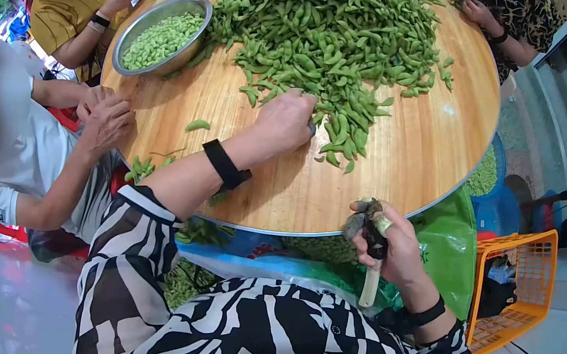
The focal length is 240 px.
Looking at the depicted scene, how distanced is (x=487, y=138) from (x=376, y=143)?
284 millimetres

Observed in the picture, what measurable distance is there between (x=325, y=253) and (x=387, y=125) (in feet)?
0.986

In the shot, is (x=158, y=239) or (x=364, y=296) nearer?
(x=158, y=239)

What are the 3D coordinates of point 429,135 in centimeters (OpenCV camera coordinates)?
(27.4, -7.8, 38.6)

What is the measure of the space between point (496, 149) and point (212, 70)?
110.4 centimetres

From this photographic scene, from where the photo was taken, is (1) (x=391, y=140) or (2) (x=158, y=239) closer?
(2) (x=158, y=239)

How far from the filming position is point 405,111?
39.9 centimetres

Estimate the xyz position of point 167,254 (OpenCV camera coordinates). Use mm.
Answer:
(-140, 93, 252)

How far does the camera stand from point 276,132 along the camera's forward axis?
29.3cm

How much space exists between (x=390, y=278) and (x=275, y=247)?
0.887 ft

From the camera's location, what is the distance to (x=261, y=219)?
0.367 meters

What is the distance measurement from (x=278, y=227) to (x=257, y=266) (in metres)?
0.084

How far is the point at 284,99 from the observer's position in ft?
1.051

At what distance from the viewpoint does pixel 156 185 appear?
0.857 ft

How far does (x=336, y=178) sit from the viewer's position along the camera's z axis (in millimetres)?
376

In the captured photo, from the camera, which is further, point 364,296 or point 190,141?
point 190,141

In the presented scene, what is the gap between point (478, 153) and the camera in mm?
370

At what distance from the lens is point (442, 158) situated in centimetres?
37.4

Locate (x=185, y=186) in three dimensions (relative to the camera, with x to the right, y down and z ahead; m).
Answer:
(-0.114, 0.011, 0.261)

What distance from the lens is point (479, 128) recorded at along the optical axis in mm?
378

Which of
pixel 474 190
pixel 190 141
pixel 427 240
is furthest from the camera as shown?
pixel 474 190

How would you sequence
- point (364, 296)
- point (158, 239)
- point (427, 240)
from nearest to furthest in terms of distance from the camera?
point (158, 239), point (364, 296), point (427, 240)

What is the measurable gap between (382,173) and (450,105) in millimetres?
234
